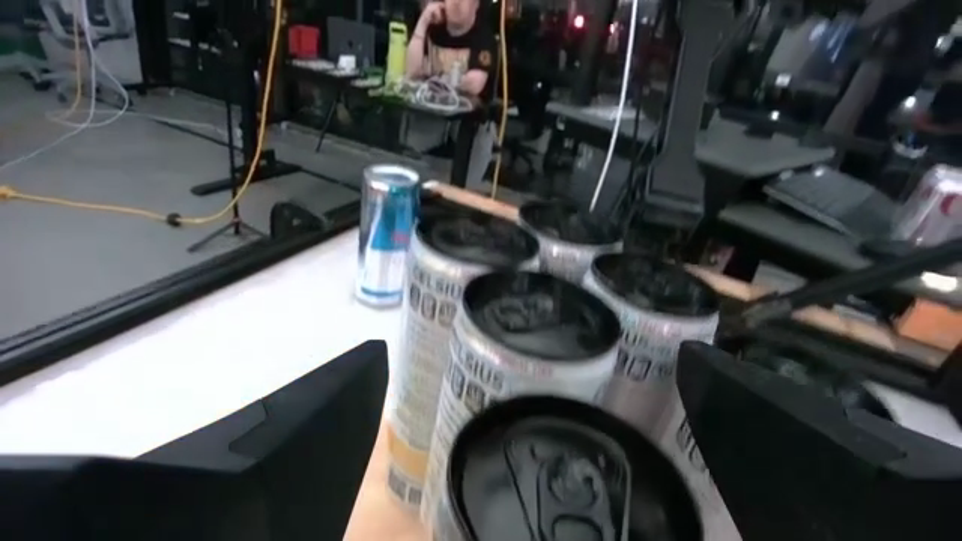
Suppose someone insists the silver-and-blue can near (393, 181) is not farther from the camera than the silver can near (466, 245). Are they wrong or right?
(a) wrong
(b) right
a
In a left-right flipped copy of this picture, which side would the silver-and-blue can near (393, 181) be on relative to the black-topped can near (576, 238), left or right?
(a) left
(b) right
b
If this photo were printed on thin paper and held up to a light, would the black-topped can near (576, 238) look to the right or left of the silver-and-blue can near (393, 181) when seen from the front?
(a) right
(b) left
a
